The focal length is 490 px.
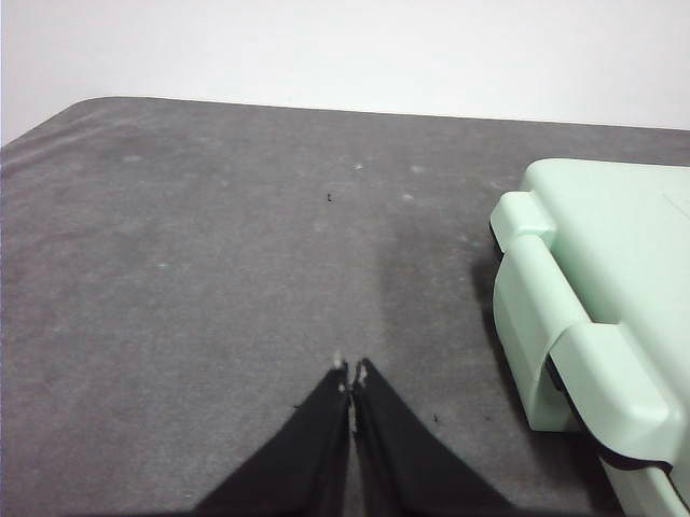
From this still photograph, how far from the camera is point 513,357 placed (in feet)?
0.884

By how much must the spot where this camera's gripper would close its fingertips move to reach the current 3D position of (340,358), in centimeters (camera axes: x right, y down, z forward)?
(-0.8, 2.8, 15.9)

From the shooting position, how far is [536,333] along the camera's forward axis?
23.1cm

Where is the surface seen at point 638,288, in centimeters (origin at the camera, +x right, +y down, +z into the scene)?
(12.2, 1.2, 21.1)

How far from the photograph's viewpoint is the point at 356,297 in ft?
1.093

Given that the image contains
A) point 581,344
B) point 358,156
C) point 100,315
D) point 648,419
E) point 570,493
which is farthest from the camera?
point 358,156

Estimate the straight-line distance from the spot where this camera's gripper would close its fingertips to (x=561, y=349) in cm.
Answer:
12.1

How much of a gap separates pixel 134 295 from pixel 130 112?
0.394 m

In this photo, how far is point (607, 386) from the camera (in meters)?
0.178

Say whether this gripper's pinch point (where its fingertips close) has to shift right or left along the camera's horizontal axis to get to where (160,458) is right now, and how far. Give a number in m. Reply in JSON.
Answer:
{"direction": "left", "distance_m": 0.089}

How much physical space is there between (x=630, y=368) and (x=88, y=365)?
26.2 centimetres

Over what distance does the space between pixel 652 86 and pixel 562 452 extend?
62.2 centimetres

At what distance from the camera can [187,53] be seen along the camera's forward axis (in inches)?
25.31

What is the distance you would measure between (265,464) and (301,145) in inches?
20.19

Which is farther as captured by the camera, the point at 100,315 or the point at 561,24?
the point at 561,24

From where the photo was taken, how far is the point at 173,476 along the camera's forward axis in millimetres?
219

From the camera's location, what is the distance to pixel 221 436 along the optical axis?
237mm

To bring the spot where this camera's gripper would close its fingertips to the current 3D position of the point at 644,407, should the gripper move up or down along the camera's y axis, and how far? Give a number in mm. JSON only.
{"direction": "down", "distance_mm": 21}

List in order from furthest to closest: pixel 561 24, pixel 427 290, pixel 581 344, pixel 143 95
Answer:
pixel 143 95, pixel 561 24, pixel 427 290, pixel 581 344

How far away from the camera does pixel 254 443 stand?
0.773 feet

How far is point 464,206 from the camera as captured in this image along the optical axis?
1.507 ft

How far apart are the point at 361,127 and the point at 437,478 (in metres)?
0.588

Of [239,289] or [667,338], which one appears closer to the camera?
[667,338]

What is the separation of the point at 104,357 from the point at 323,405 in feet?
0.739

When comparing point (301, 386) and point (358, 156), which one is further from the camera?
point (358, 156)

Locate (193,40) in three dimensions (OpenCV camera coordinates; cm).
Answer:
(-20.5, -28.2, 63.4)

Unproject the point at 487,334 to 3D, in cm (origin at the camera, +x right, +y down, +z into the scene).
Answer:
(8.5, 4.8, 31.0)
